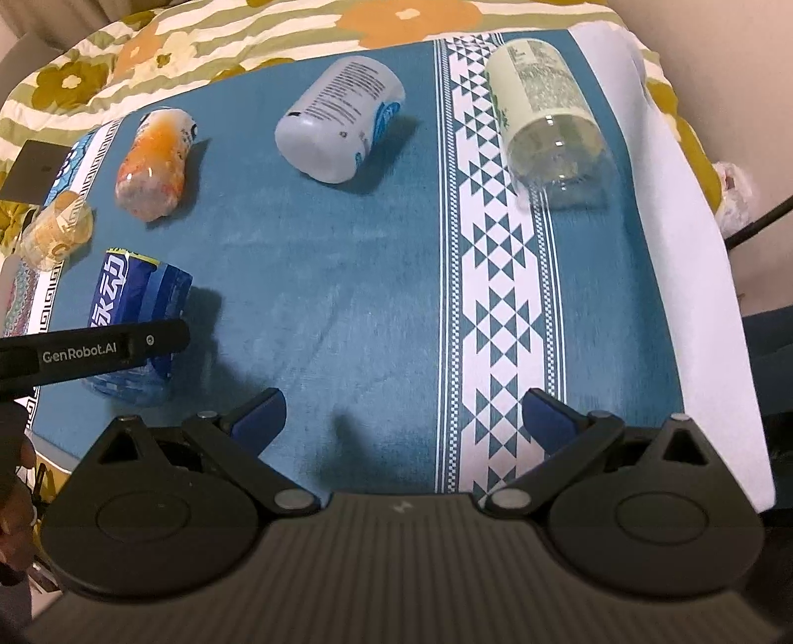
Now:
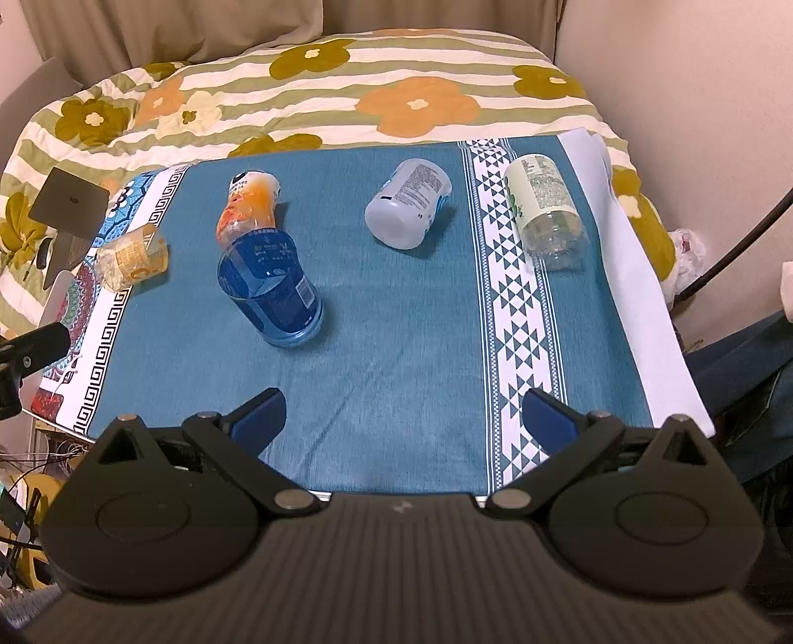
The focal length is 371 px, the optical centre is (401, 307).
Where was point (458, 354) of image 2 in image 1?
[402, 341]
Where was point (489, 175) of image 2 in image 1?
[471, 75]
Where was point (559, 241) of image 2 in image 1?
[567, 162]
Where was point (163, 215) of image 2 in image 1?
[96, 175]
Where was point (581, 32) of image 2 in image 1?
out of view
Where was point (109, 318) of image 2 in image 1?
[46, 300]
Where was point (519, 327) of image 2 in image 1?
[501, 298]
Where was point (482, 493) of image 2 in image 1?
hidden
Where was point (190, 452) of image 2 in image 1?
on the gripper
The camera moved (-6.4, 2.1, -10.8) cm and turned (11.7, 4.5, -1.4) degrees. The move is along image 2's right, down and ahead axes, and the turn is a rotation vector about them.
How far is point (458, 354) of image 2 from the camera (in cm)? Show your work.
Same point in image 1: (402, 341)
Lens distortion: small
With the camera's turn undone = (402, 341) rotated by (-11.7, -4.5, 1.4) degrees = (370, 420)
Parallax in x = 370 − 458 = -88 px
Pixels from centre = 370 − 401 = -31 px
Depth = (focal length × move right − pixels from centre × move ahead) ÷ parallax = (371 × (-6.4) − (-31) × (-10.8)) ÷ (-88) = (-2374.4 − 334.8) ÷ (-88) = -2709.2 ÷ (-88) = 30.8 cm
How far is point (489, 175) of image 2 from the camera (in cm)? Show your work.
Same point in image 1: (471, 75)
Lens distortion: too large to triangulate
Depth by eye ≈ 40.6 cm
